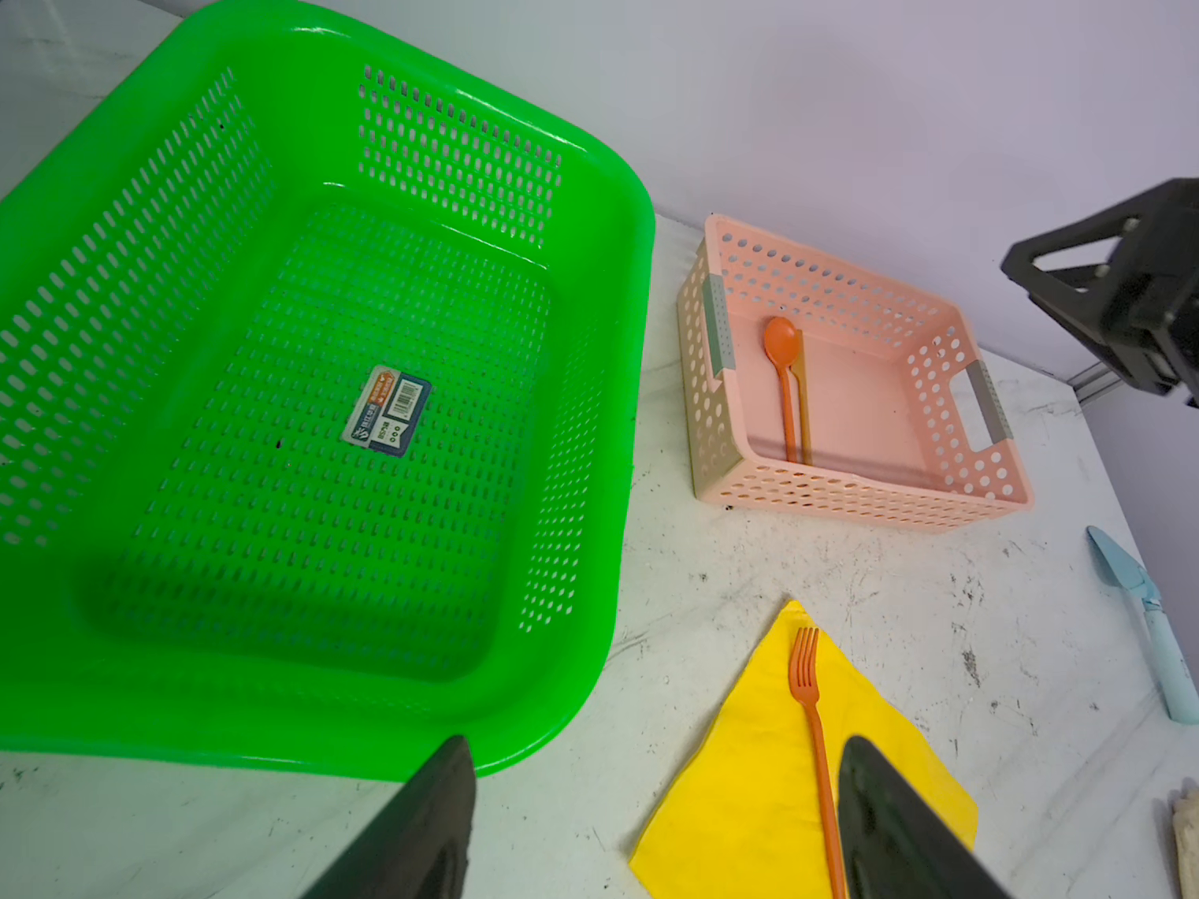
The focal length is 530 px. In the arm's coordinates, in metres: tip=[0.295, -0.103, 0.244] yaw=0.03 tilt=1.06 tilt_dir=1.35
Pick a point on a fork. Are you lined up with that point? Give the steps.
Fork: pixel (815, 720)
Spot straight below the gripper: (477, 800)
Offset right in the image ~ 0.213 m
Offset up in the image ~ 0.044 m
Image right, in the arm's axes = (cos(yaw), sin(yaw)) = (cos(0.03), sin(0.03)) = (1.000, 0.030)
Image up, in the arm's axes = (-sin(yaw), cos(yaw)) = (-0.030, 1.000)
Move = offset right * image right + offset up * image up = 0.213 * (1.000, 0.030) + 0.044 * (-0.030, 1.000) = (0.212, 0.050) m
Target = tip + move = (0.295, -0.103) + (0.212, 0.050) = (0.507, -0.053) m
Length of the move = sqrt(0.212**2 + 0.050**2) = 0.218 m
Lined up (within 0.02 m)? 0.218 >= 0.02, so no
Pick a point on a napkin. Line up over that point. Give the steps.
Napkin: pixel (746, 802)
Spot straight below the gripper: (477, 800)
Offset right in the image ~ 0.156 m
Offset up in the image ~ -0.001 m
Image right, in the arm's axes = (cos(yaw), sin(yaw)) = (cos(0.03), sin(0.03)) = (1.000, 0.030)
Image up, in the arm's axes = (-sin(yaw), cos(yaw)) = (-0.030, 1.000)
Move = offset right * image right + offset up * image up = 0.156 * (1.000, 0.030) + (-0.001) * (-0.030, 1.000) = (0.156, 0.004) m
Target = tip + move = (0.295, -0.103) + (0.156, 0.004) = (0.451, -0.099) m
Length of the move = sqrt(0.156**2 + 0.004**2) = 0.156 m
Lined up before moving (within 0.02 m)? 0.156 >= 0.02, so no
